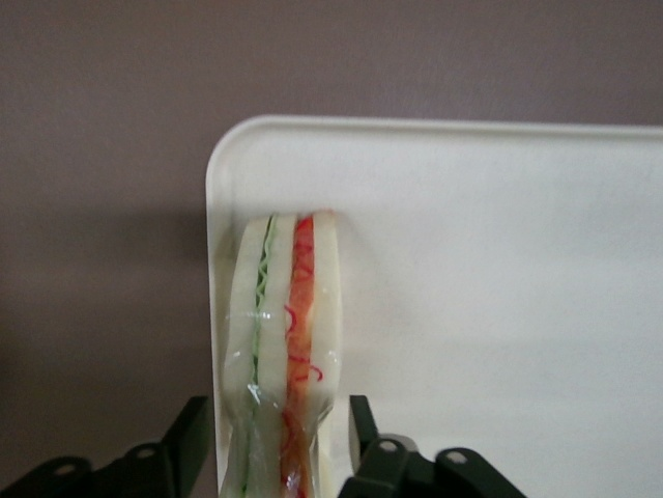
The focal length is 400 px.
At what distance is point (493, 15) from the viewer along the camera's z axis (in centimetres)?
19.9

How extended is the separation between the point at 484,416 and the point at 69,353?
0.250 m

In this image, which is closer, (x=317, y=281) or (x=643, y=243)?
(x=317, y=281)

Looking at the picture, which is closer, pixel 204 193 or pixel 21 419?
pixel 204 193

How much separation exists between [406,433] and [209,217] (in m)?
0.171

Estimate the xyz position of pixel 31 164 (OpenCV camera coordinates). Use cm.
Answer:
(-16.3, -4.8, 21.6)

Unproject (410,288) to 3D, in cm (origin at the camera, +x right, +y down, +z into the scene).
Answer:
(4.3, 2.0, 22.5)

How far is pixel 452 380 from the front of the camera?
0.775ft

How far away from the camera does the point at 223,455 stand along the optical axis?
0.246 m

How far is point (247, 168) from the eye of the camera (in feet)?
0.695

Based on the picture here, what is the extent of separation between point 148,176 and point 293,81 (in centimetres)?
9.3

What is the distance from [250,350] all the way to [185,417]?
0.036 metres

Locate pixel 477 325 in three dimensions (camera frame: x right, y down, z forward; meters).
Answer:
(0.082, 0.041, 0.230)

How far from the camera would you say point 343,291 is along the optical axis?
22.5 cm

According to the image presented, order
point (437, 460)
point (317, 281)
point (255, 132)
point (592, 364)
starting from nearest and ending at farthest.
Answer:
point (437, 460) < point (317, 281) < point (255, 132) < point (592, 364)

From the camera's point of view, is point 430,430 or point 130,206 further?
point 430,430

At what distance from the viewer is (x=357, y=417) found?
132 mm

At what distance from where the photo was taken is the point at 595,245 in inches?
8.67

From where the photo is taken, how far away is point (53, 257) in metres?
0.225

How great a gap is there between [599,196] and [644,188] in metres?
0.024

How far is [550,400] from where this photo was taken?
0.783ft

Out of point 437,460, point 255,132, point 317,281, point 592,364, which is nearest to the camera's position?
point 437,460

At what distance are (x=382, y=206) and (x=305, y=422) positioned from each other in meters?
0.116
